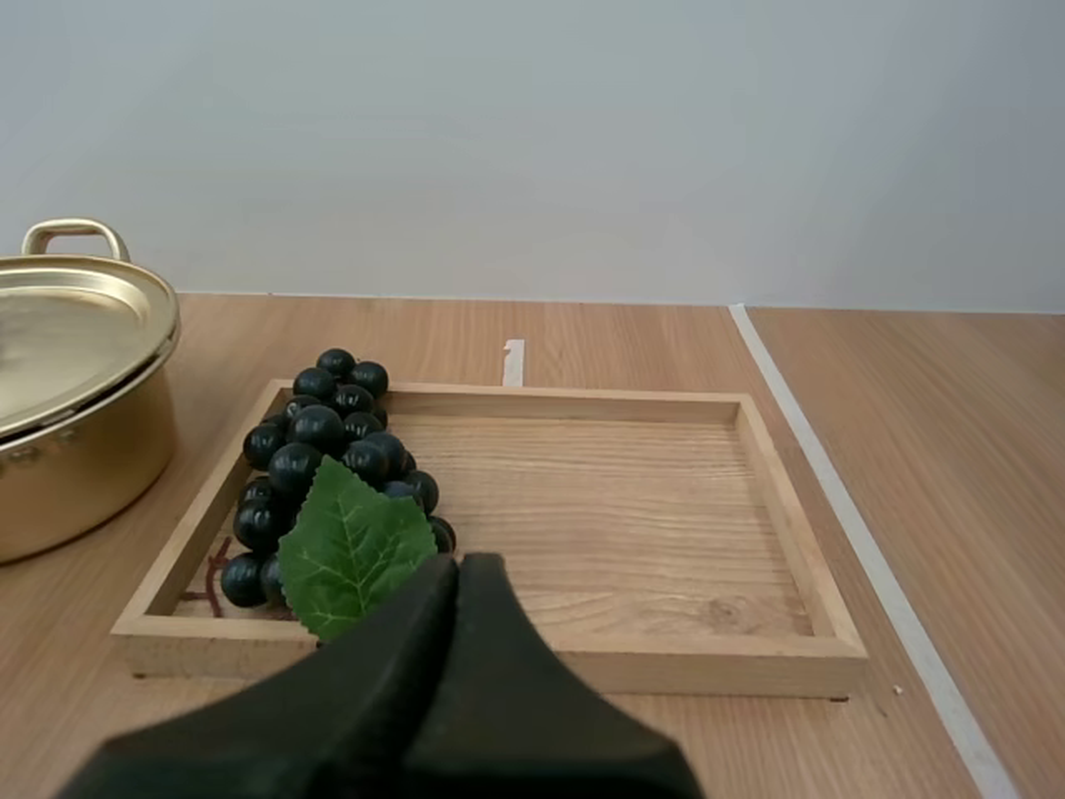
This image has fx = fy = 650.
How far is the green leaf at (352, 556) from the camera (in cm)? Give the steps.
Actual size ≈ 5.0 cm
Edge pixels: (313, 633), (384, 496)
Apparent size = √((384 − 313)² + (633 − 496)²) = 154 px
Depth = focal length × actual size ÷ apparent size = 650 × 5.0 ÷ 154 = 21.1 cm
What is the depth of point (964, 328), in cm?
46.9
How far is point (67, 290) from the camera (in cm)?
33.2
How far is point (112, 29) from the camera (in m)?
0.384
